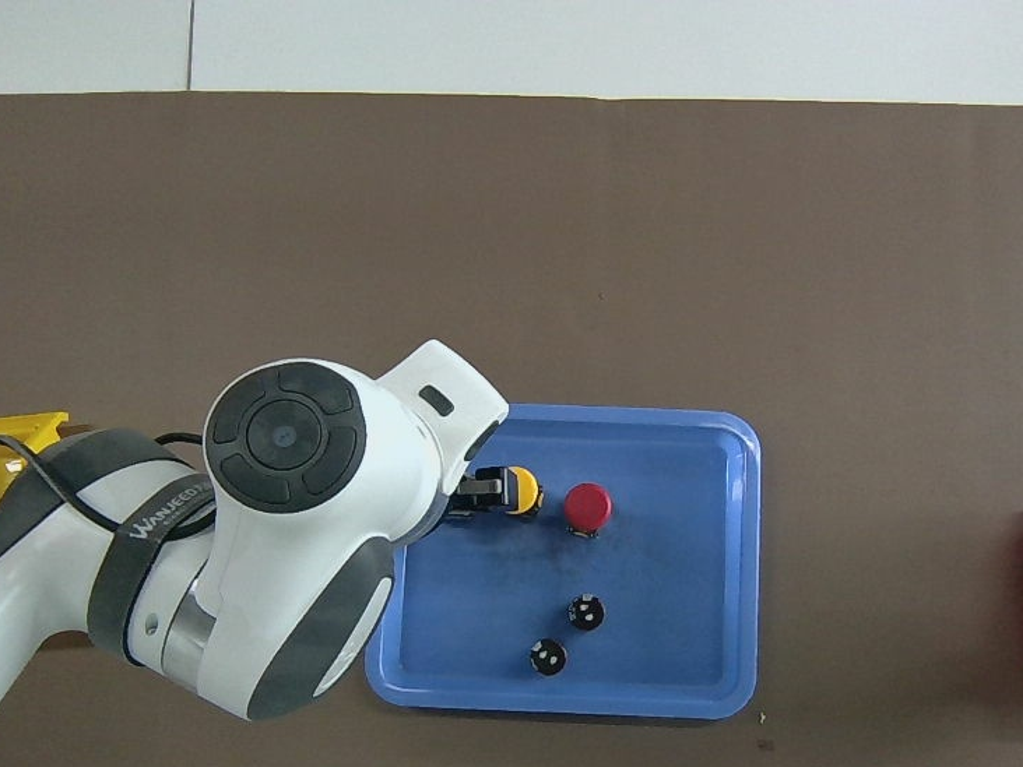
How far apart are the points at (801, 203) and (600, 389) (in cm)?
25.6
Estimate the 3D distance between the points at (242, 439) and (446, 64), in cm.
62.2
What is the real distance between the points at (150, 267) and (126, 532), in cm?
52.8
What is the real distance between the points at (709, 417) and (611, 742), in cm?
29.8
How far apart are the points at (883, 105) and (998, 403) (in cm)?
29.8
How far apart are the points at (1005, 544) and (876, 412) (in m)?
0.161
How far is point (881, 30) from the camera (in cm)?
91.5
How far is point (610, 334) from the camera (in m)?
0.879
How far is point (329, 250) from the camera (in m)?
0.884
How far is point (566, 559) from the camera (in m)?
0.850
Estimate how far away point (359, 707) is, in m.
0.840
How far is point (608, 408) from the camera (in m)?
0.839
